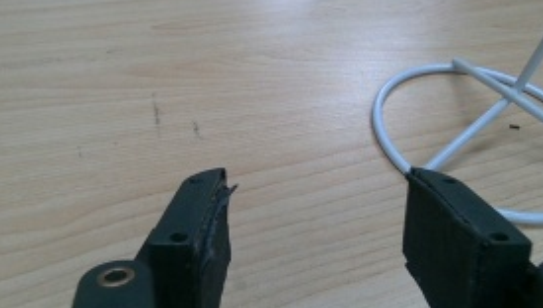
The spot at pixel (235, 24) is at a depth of 33.5 cm.
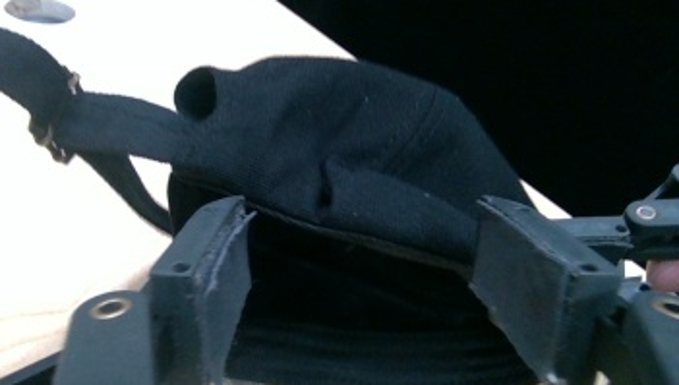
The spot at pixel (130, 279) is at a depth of 19.6 cm.
